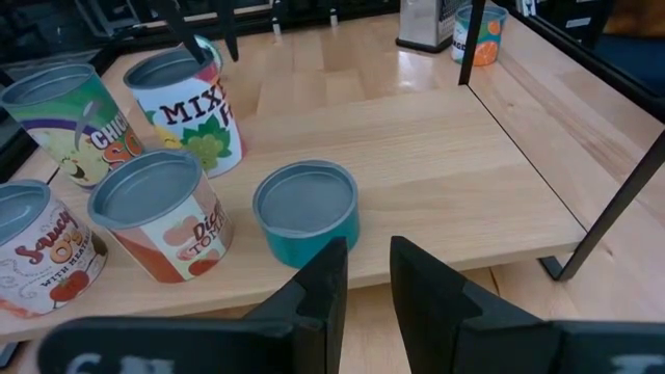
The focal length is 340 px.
closer: the chicken-soup can at (62,118) or the teal tuna can at (307,212): the teal tuna can
the diced-tomato can at (161,217) len: 0.08 metres
the sauce can at (30,255) range from camera: 0.18 metres
